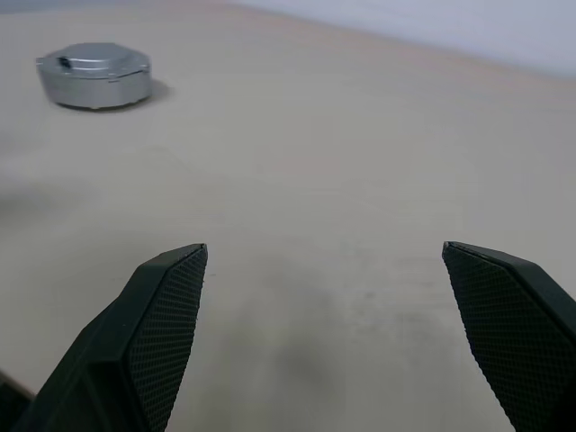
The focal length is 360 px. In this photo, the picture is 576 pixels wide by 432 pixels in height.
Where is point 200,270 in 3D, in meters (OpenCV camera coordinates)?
(-0.023, 0.015, 0.097)

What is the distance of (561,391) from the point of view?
2.45 inches

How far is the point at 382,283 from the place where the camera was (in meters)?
0.17

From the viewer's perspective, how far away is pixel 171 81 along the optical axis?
1.101 ft

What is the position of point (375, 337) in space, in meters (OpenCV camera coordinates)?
(0.038, 0.049, 0.144)

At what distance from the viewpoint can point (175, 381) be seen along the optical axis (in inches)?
2.95

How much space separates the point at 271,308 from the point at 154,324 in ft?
0.28

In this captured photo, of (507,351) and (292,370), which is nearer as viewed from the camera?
(507,351)

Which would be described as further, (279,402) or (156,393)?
(279,402)

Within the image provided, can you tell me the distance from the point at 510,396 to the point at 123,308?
7.9 cm

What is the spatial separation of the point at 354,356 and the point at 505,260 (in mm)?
76

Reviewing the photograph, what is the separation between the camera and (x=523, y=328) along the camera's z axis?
69mm

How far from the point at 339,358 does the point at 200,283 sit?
69mm

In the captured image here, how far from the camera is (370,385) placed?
12.4cm

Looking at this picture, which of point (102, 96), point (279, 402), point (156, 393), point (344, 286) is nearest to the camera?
point (156, 393)

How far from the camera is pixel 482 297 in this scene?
3.25 inches

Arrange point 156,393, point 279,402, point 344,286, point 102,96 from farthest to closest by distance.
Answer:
point 102,96
point 344,286
point 279,402
point 156,393

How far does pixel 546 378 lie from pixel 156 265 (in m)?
0.08

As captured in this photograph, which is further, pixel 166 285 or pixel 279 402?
pixel 279 402

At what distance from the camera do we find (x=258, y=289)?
15.5 centimetres

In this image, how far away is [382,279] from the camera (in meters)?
0.17

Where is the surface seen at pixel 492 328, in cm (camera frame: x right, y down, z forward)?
(4.7, 2.5, 7.8)

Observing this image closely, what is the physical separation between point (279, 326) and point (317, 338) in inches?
0.62
